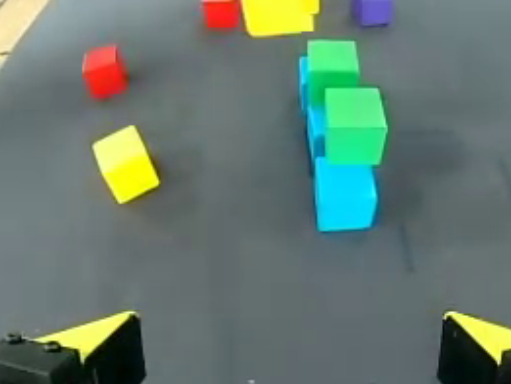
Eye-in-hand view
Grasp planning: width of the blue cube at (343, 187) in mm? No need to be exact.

30 millimeters

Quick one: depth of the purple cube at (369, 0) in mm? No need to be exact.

343 millimeters

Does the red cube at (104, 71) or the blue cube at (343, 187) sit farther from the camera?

The red cube

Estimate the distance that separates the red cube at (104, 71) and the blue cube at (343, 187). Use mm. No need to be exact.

217 millimeters

